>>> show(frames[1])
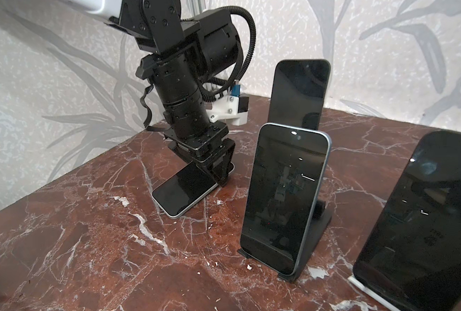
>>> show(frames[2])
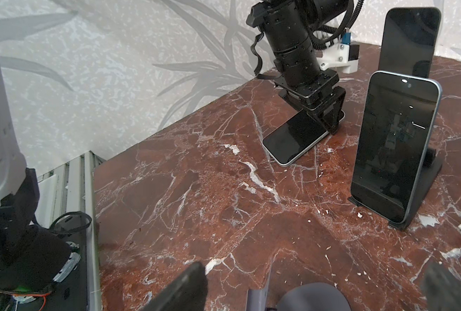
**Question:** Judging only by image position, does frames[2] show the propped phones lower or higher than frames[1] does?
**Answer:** higher

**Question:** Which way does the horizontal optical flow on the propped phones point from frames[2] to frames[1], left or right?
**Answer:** left

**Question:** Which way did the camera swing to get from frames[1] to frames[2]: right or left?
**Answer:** left

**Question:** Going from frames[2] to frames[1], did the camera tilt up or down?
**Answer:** up

